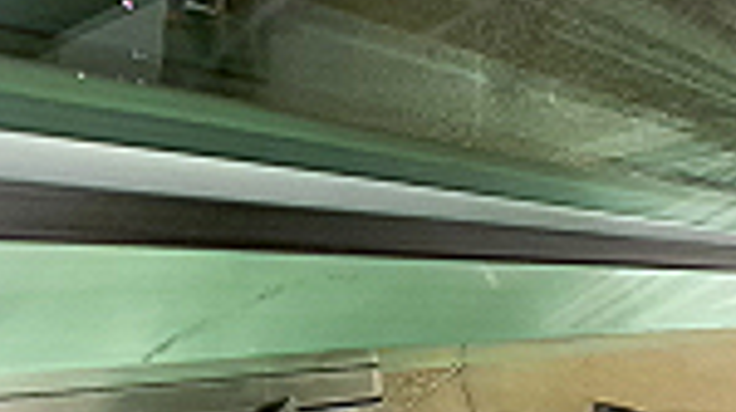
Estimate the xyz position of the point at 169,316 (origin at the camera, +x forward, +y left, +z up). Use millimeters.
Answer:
(172, 76, -43)

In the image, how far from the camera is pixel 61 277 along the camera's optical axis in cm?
15.0

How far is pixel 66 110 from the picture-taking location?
0.14 m

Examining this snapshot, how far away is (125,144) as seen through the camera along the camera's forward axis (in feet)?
0.49

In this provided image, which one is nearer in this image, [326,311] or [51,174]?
[51,174]

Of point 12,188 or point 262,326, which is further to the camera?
point 262,326

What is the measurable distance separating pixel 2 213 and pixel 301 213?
0.310 ft

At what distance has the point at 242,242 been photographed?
6.65 inches

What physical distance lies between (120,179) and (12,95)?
3.7 centimetres

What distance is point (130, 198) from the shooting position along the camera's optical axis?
15.4 cm

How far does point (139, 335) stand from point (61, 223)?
0.178 feet

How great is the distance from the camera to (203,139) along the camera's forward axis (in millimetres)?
163

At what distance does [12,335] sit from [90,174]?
0.06m

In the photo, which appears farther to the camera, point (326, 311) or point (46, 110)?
point (326, 311)

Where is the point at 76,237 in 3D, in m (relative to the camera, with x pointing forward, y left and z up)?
(0.147, 0.095, -0.010)

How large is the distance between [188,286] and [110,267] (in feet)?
0.09

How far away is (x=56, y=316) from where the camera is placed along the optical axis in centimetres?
15.7

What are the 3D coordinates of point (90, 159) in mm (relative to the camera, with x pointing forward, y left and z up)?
(147, 90, 15)

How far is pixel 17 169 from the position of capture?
0.14 metres

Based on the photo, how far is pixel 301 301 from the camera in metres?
0.19

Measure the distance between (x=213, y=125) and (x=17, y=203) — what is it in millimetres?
63
